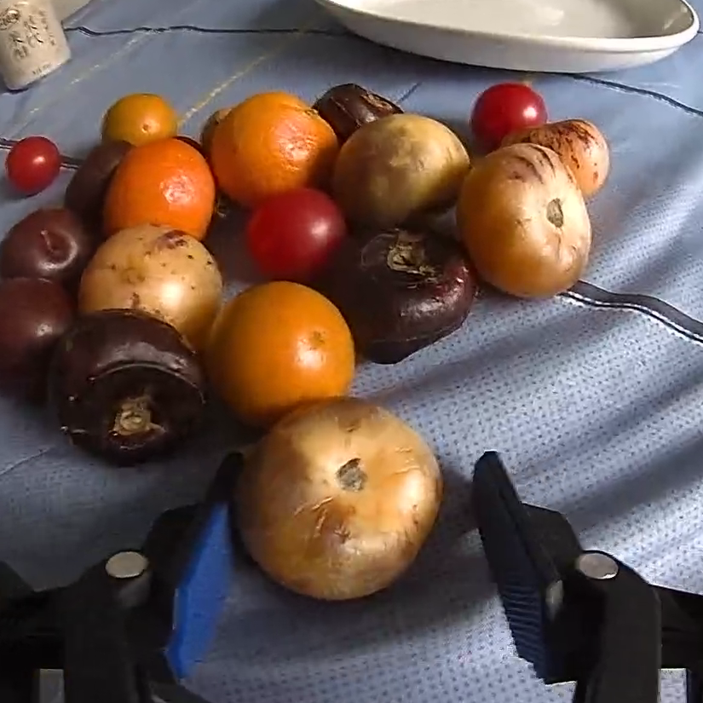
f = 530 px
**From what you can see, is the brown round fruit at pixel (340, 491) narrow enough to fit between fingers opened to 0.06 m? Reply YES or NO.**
YES

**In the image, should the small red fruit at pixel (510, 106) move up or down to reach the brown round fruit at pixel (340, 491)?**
down

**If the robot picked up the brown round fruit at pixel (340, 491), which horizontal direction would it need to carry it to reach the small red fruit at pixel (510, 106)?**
right

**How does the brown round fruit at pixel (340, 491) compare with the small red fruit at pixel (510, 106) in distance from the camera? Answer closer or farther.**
closer

